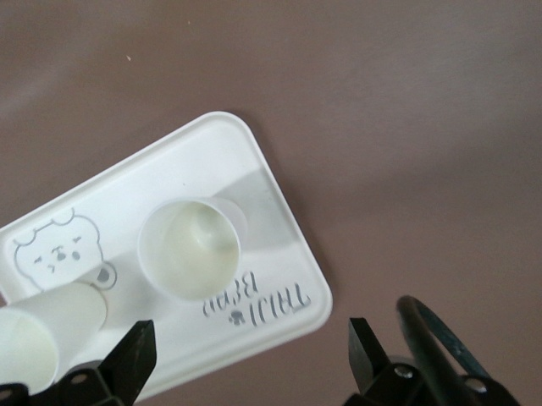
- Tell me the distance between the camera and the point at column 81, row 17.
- 11.8 inches.
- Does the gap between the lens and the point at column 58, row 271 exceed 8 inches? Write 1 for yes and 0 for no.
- 1
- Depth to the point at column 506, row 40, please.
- 10.5 inches.
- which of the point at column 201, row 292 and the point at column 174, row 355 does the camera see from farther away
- The point at column 174, row 355.
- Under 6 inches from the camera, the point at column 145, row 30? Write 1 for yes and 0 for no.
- 0
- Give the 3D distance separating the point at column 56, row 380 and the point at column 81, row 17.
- 12.5 inches.
